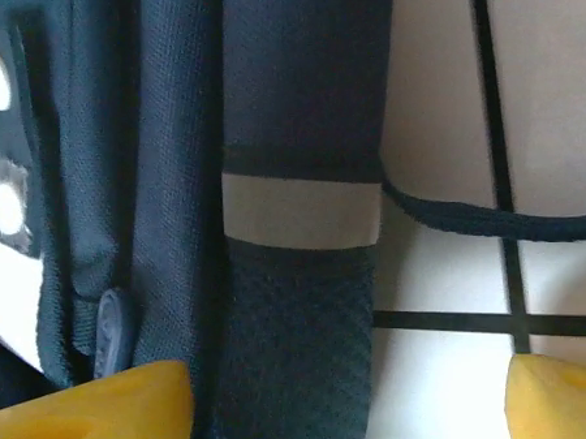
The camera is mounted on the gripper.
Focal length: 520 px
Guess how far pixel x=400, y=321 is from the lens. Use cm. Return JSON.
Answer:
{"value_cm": 11.2}
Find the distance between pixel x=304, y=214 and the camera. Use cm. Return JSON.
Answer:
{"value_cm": 8.7}
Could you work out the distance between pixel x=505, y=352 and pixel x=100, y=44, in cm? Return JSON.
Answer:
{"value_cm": 10.5}
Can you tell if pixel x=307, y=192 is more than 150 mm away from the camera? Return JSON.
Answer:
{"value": false}
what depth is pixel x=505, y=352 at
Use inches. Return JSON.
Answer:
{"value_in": 3.8}
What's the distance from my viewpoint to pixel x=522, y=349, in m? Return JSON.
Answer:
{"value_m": 0.093}
